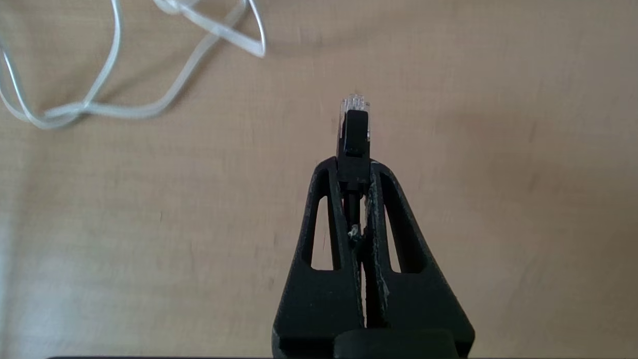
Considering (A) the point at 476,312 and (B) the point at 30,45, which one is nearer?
(A) the point at 476,312

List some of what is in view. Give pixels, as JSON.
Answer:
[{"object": "thick black ethernet cable", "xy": [354, 123]}]

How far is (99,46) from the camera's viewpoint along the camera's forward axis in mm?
202

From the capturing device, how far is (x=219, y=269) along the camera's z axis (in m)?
0.159

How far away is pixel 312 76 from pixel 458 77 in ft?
0.256

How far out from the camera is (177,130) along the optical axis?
182 mm

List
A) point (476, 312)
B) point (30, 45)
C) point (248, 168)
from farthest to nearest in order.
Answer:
point (30, 45) > point (248, 168) > point (476, 312)

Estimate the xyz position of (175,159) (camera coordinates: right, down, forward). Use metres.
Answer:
(-0.076, -0.011, 0.178)

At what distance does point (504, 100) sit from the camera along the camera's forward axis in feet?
0.558

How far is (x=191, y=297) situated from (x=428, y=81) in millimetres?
161

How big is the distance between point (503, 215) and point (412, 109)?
0.223 feet

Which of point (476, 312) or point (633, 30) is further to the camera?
point (633, 30)

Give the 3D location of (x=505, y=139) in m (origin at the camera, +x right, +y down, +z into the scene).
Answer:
(0.093, -0.020, 0.164)

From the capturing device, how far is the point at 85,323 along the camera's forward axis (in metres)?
0.159

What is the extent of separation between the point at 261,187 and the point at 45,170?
122 mm

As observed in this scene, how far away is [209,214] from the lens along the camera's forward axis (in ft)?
0.548

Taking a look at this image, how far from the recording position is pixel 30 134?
0.189 meters

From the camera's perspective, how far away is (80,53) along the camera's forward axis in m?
0.201
